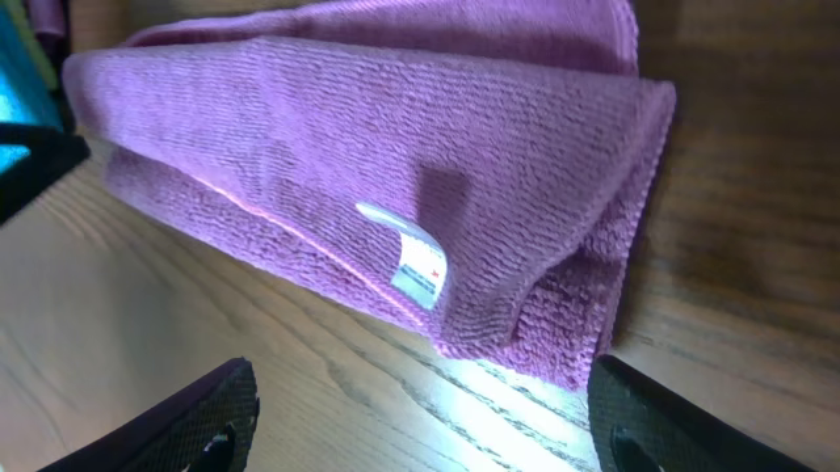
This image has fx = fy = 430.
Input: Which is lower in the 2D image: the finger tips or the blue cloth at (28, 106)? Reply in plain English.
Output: The finger tips are lower in the 2D image.
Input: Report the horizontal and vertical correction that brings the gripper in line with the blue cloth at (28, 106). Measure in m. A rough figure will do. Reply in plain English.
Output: The offset is 0.31 metres to the left and 0.02 metres up.
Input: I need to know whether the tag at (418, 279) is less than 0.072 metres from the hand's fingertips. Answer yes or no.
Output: Yes
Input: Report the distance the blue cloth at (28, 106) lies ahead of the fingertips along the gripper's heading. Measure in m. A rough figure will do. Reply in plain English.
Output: 0.27 metres along the approach axis.
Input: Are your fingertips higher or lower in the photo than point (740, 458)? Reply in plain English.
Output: The fingertips are higher in the photo.
